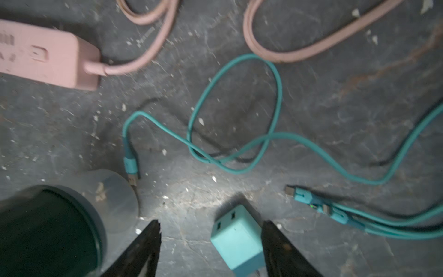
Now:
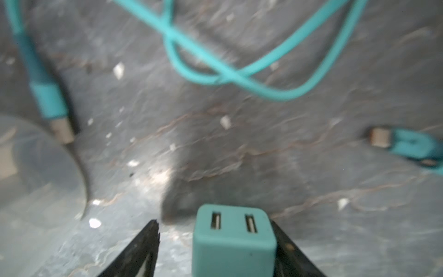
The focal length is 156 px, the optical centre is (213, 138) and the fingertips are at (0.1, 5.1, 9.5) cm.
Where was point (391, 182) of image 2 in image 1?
[302, 215]
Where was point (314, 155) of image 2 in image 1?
[260, 198]
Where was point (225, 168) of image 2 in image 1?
[214, 203]
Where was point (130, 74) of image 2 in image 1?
[169, 154]
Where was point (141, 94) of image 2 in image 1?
[173, 163]
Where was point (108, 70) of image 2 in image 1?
[159, 151]
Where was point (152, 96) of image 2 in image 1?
[179, 164]
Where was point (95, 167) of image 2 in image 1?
[145, 198]
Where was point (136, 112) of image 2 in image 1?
[170, 171]
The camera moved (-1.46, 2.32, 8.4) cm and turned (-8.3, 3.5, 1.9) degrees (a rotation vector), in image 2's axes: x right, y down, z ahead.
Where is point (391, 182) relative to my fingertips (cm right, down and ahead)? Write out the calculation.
Same point in image 1: (302, 215)
Lens distortion: small
With the camera's turn undone = (302, 215) rotated by (8.3, -3.5, -1.9) degrees = (287, 184)
Disparity in x = 287 − 391 = -104 px
Pixels from centre = 287 − 213 = 74 px
Depth = (focal length × move right − pixels from centre × move ahead) / disparity = (156 × (-1.46) − 74 × 8.4) / (-104) = (-227.76 − 621.6) / (-104) = -849.36 / (-104) = 8.2 cm
Right of the camera ≈ 9.4 cm
Down from the camera ≈ 2.1 cm
Offset = (right, down, depth) − fingertips = (9.4, 2.1, 8.2) − (0.1, 5.1, 9.5) = (9.3, -3.0, -1.3) cm
Between the fingers? no
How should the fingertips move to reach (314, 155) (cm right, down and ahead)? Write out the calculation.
Same point in image 1: (260, 198)
Lens distortion: small
With the camera's turn undone = (260, 198) rotated by (8.3, -3.5, -1.9) degrees = (250, 171)
Disparity in x = 250 − 314 = -64 px
Pixels from centre = 250 − 213 = 37 px
Depth = (focal length × move right − pixels from centre × move ahead) / disparity = (156 × (-1.46) − 37 × 8.4) / (-64) = (-227.76 − 310.8) / (-64) = -538.56 / (-64) = 8.4 cm
Right of the camera = (x − centre x) × depth / focal length = (314 − 213) × 8.4 / 156 = 5.4 cm
Down from the camera = (y − centre y) × depth / focal length = (155 − 138) × 8.4 / 156 = 0.9 cm
Offset = (right, down, depth) − fingertips = (5.4, 0.9, 8.4) − (0.1, 5.1, 9.5) = (5.3, -4.2, -1.1) cm
Between the fingers? no
